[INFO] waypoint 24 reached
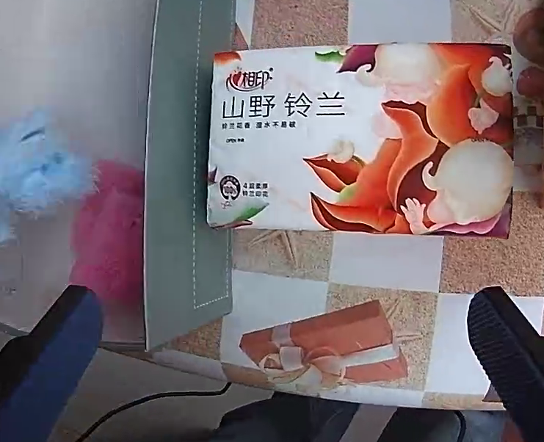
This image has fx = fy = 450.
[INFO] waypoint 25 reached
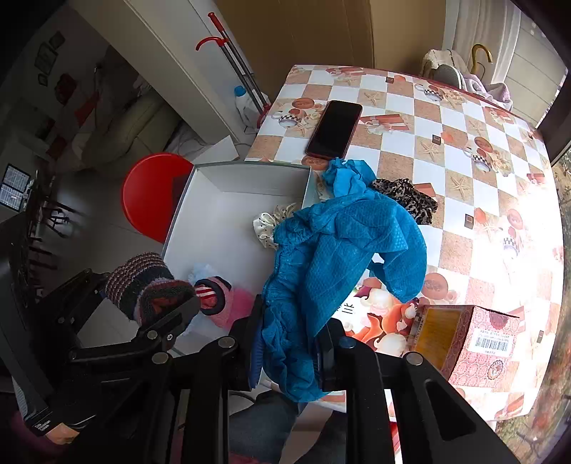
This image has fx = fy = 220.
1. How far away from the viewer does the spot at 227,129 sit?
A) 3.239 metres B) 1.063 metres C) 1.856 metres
B
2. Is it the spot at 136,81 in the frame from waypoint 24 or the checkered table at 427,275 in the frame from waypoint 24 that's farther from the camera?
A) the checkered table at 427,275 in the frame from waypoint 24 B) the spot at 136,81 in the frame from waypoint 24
B
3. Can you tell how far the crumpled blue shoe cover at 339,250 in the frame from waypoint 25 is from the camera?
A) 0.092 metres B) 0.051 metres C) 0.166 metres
A
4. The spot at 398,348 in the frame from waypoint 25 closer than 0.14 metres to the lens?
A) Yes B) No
B
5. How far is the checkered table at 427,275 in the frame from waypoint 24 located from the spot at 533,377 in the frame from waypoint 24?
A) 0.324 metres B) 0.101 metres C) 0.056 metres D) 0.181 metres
D
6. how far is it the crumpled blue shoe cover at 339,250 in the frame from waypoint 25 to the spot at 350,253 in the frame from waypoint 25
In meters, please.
0.005 metres
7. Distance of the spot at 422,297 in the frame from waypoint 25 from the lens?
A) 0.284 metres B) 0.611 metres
A
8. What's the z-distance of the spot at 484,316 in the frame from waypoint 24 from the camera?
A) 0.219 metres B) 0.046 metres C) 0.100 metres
C
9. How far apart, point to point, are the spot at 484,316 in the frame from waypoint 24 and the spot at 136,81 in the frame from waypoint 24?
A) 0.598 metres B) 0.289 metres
B
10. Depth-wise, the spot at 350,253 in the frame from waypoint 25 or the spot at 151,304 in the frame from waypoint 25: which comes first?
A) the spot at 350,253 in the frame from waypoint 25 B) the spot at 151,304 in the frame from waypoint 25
A
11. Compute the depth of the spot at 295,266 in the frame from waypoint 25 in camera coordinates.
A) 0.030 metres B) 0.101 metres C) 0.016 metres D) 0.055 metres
B
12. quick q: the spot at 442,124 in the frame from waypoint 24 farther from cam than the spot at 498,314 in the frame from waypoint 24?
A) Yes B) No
A
